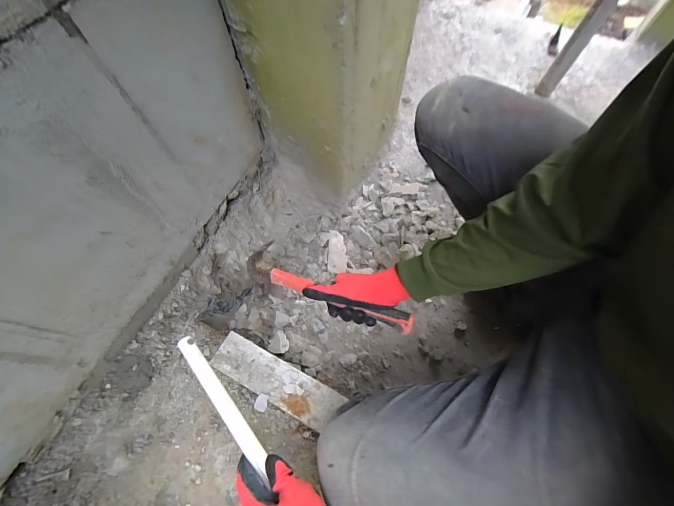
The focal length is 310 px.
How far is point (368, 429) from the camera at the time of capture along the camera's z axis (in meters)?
0.34

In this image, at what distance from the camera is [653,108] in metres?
0.23

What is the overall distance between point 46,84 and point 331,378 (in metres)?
0.60

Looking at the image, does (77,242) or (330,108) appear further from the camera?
(330,108)

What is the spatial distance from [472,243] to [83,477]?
0.64 metres

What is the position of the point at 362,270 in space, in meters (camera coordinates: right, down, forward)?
(0.059, 0.040, 0.716)

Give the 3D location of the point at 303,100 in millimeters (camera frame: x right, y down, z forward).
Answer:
(-53, -245, 503)

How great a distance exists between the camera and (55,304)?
15.46 inches

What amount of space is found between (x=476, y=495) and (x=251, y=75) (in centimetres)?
63.1

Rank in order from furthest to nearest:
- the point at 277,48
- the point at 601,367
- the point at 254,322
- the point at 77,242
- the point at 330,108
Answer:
the point at 254,322, the point at 330,108, the point at 277,48, the point at 77,242, the point at 601,367

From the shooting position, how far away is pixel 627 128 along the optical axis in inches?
9.86

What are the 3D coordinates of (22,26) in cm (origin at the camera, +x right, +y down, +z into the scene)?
(-26.6, -19.2, 26.6)

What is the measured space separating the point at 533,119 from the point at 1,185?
585 millimetres

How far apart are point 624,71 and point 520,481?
1314mm

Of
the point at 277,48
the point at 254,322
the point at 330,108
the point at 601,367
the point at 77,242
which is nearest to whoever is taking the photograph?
the point at 601,367

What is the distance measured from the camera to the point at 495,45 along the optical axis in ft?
3.56

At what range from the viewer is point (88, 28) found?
0.31m

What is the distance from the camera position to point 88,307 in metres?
0.43

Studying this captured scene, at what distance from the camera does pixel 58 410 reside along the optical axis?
0.46m

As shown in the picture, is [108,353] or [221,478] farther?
[108,353]

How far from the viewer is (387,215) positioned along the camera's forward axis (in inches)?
29.79

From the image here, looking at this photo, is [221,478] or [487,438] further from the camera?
[221,478]

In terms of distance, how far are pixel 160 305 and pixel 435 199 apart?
2.178 ft
